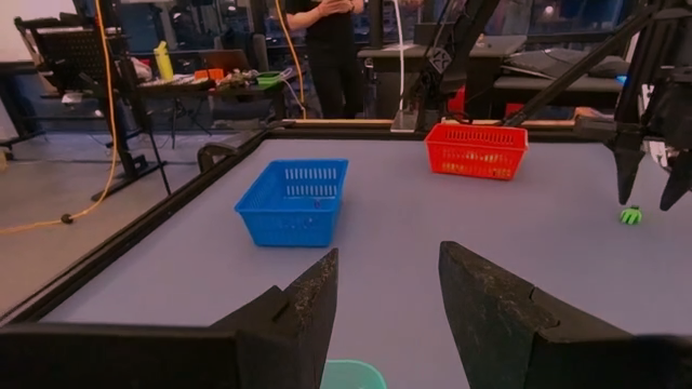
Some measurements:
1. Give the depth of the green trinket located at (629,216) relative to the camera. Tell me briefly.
41.7 cm, roughly.
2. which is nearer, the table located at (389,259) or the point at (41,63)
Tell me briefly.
The table located at (389,259) is closer.
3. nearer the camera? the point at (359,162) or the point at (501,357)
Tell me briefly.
Going with the point at (501,357).
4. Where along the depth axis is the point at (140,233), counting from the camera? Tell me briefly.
44.0 cm, roughly.
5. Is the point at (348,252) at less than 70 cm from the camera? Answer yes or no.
yes
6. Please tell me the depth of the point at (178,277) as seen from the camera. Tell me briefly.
The point at (178,277) sits about 37.1 cm away.
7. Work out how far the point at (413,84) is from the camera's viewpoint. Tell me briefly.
71.4 cm from the camera.
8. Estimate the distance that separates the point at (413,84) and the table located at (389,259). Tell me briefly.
Around 45.8 cm.
